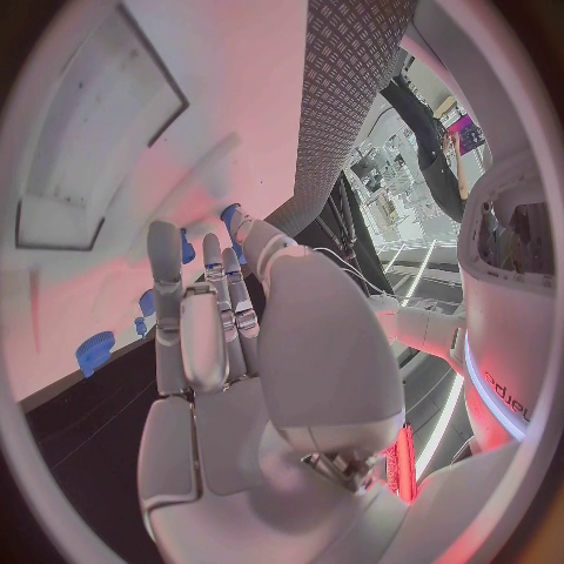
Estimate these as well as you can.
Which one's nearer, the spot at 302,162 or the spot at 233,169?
the spot at 233,169

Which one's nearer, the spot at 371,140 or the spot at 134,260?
the spot at 134,260

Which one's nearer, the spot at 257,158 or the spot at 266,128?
the spot at 266,128

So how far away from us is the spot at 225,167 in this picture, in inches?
approx. 3.7 inches

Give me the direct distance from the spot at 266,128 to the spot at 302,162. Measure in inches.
approx. 3.5 inches

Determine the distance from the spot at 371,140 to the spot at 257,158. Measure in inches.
approx. 108.6 inches

